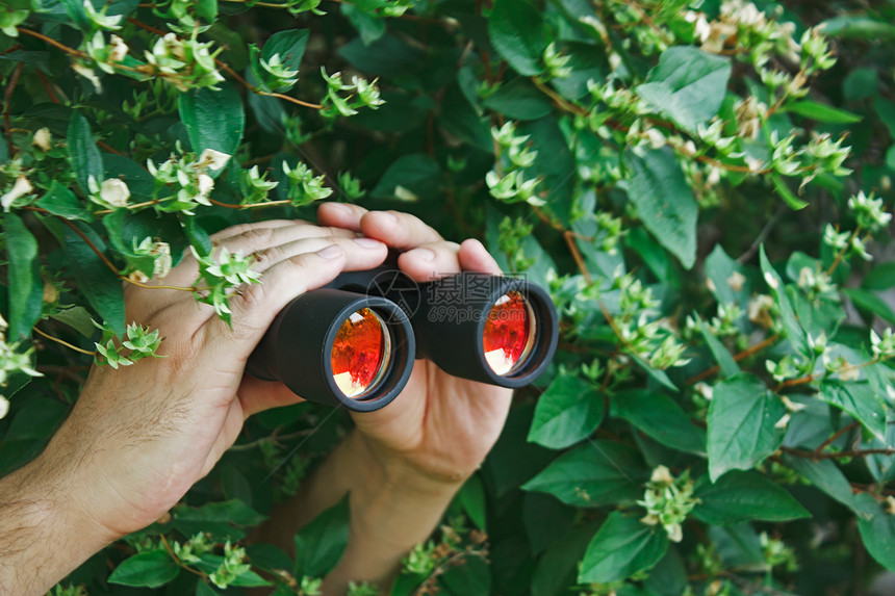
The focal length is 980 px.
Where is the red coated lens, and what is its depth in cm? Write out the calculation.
Location: (360, 353)
Edges: (352, 396), (367, 308)
Size in the image = sqrt((367 - 352)**2 + (396 - 308)**2) = 89 px
Physical size ~ 3.7 cm
Distance from the camera = focal length * physical size / size in the image = 980 * 3.7 / 89 = 40.7 cm
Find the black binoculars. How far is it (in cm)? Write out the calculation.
Location: (403, 329)
Edges: (250, 357), (556, 319)
Size in the image = sqrt((556 - 250)**2 + (357 - 319)**2) = 308 px
Physical size ~ 12.9 cm
Distance from the camera = focal length * physical size / size in the image = 980 * 12.9 / 308 = 41.0 cm
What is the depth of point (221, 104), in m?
0.378
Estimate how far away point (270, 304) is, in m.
0.395
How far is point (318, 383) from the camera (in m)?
0.373
